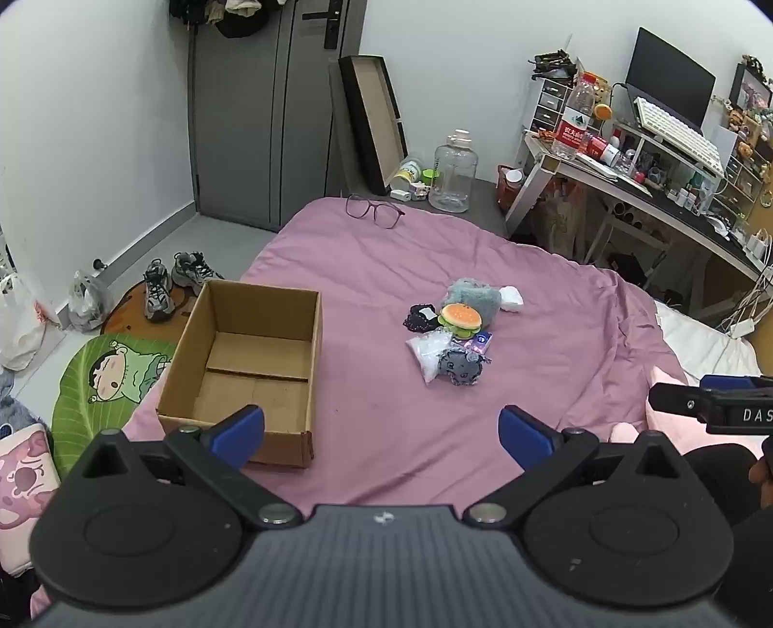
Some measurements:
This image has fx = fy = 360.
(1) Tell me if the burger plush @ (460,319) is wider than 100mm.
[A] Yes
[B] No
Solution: [B]
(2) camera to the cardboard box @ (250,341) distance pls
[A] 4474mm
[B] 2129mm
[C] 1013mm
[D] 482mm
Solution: [D]
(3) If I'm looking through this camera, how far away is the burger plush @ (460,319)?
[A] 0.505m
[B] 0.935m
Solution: [A]
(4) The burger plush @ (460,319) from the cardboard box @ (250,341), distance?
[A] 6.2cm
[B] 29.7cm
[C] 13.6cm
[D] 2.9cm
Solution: [B]
